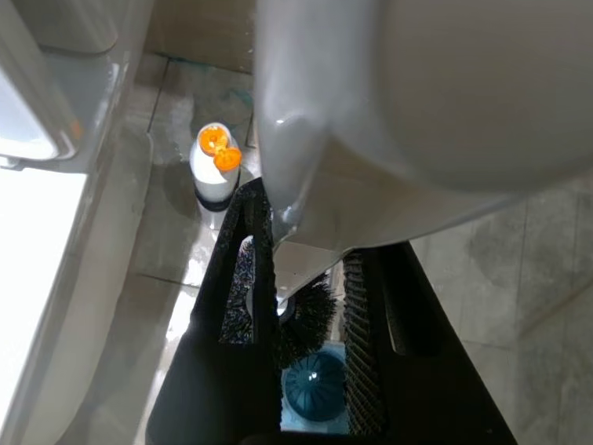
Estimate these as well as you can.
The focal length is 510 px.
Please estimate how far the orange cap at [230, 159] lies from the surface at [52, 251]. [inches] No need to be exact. 9 inches
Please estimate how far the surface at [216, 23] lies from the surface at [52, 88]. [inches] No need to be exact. 21 inches
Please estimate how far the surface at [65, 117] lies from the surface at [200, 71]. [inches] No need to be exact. 23 inches
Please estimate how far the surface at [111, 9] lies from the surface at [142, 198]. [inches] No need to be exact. 18 inches
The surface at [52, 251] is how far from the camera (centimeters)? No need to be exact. 36 centimeters
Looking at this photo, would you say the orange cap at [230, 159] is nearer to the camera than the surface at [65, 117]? No
